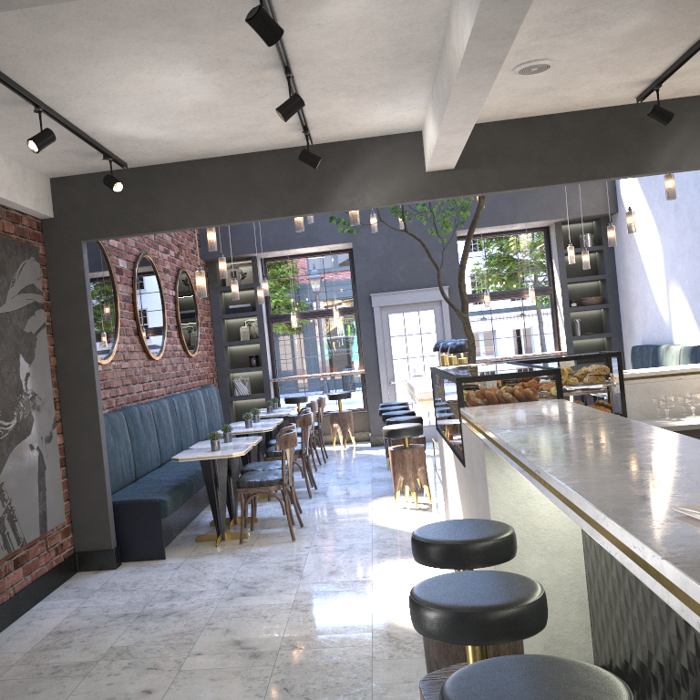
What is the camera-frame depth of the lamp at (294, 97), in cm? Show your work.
Edges: (291, 74), (278, 114)
Real size across the view ≈ 22.5 cm
Size in pixels = √((291 - 278)² + (114 - 74)²) = 42 px
Focal length ≈ 810 px
Depth = focal length × real size / size in pixels = 810 × 22.5 / 42 = 433.9 cm
